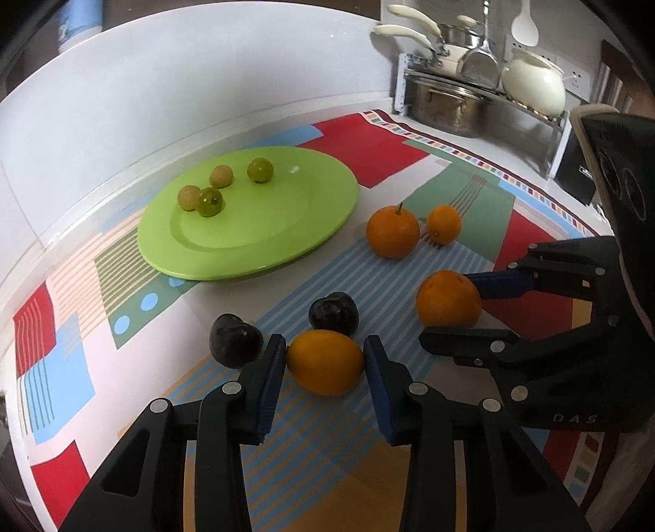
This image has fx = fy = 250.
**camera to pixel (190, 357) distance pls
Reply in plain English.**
The depth is 13.4 centimetres.

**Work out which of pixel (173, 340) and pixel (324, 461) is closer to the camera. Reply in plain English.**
The closer one is pixel (324, 461).

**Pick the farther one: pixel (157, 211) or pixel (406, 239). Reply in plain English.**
That's pixel (157, 211).

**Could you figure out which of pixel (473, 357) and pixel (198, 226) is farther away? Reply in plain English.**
That's pixel (198, 226).

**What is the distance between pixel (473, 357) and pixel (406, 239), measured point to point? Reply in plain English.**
About 9.4 centimetres apart.

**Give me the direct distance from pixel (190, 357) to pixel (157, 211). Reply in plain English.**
Close to 16.3 centimetres.

